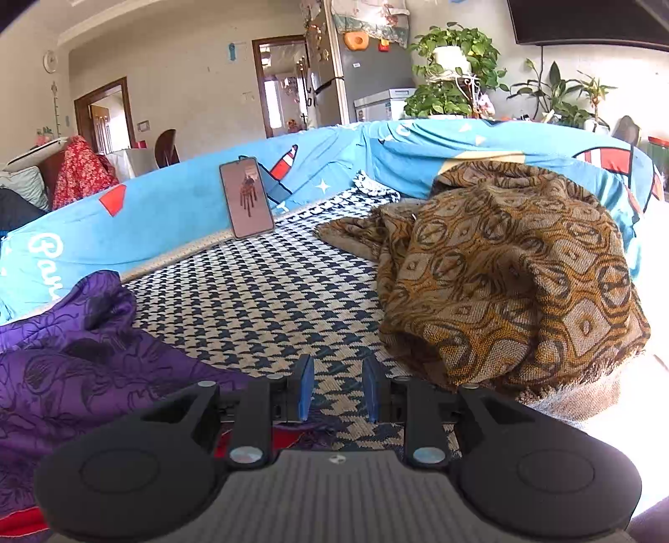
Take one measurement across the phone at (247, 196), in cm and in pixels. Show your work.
Physical span ≈ 7.5 cm
Opposite edges: (225, 202), (265, 192)
Apparent span = √((265 − 225)² + (202 − 192)²) = 41 px
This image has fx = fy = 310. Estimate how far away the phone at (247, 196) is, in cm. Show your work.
Distance from the camera = focal length × physical span ÷ apparent span = 310 × 7.5 ÷ 41 = 56.7 cm
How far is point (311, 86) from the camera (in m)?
2.181
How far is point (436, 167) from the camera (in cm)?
49.8
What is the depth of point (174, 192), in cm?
50.5
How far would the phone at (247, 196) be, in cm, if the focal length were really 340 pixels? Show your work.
Distance from the camera = focal length × physical span ÷ apparent span = 340 × 7.5 ÷ 41 = 62.2 cm
